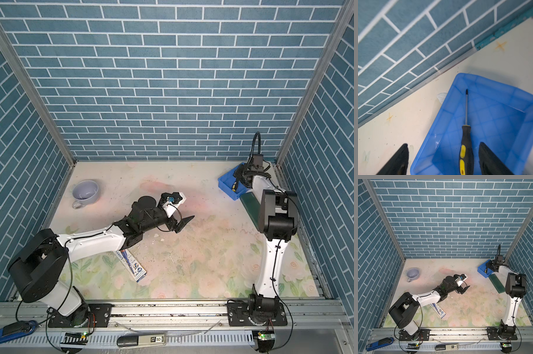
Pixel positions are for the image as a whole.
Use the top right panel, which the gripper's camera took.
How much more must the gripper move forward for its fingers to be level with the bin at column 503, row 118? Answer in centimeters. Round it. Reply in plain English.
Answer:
8 centimetres in the pointing direction.
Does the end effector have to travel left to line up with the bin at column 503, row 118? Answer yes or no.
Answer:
no
